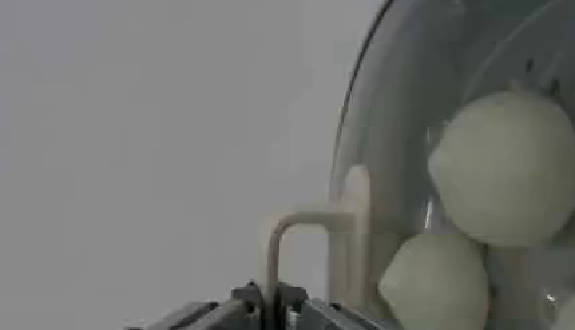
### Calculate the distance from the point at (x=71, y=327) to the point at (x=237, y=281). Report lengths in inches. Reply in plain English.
Straight line: 8.5 inches.

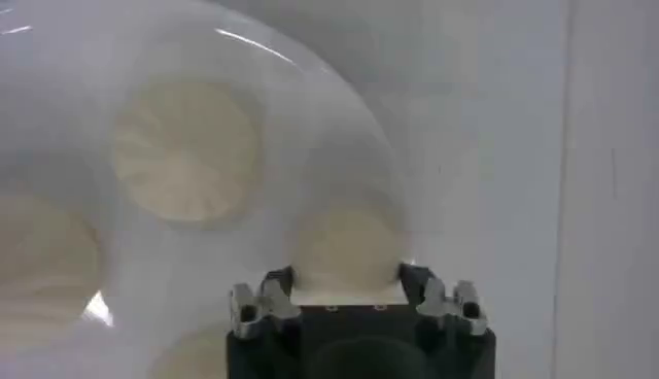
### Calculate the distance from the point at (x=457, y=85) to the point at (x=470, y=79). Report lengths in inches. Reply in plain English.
Straight line: 0.5 inches.

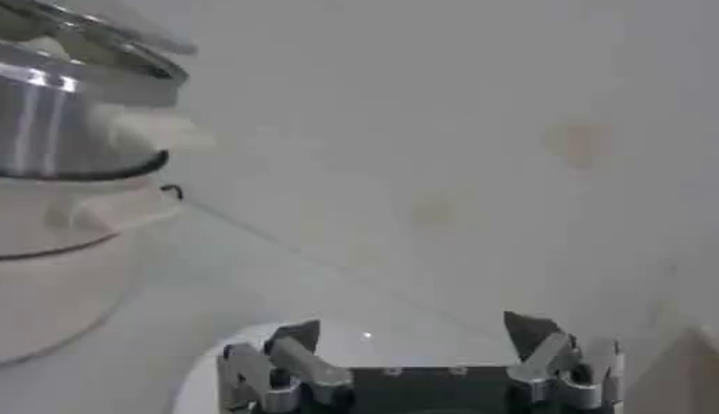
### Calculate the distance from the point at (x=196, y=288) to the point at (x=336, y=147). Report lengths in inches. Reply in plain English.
Straight line: 10.3 inches.

